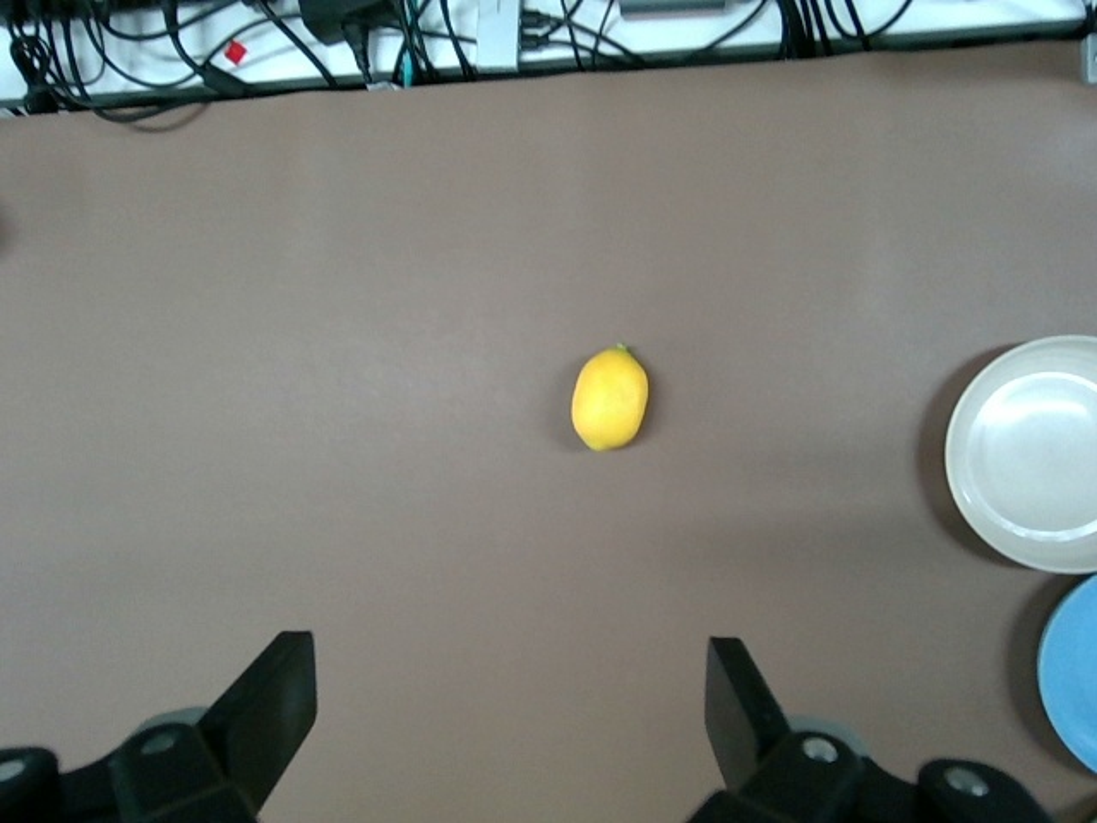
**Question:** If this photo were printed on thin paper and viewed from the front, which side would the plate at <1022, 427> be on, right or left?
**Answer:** right

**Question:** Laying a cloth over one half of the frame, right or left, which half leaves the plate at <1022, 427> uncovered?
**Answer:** left

